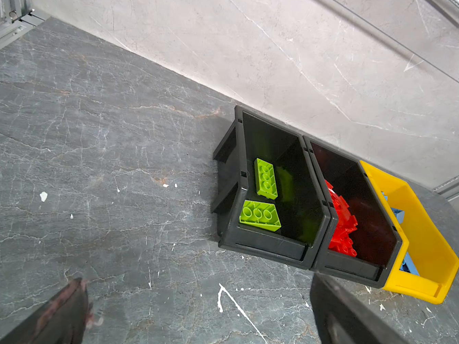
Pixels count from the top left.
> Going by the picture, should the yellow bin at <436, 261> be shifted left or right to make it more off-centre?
Right.
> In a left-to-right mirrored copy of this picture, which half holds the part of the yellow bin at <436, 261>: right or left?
Left.
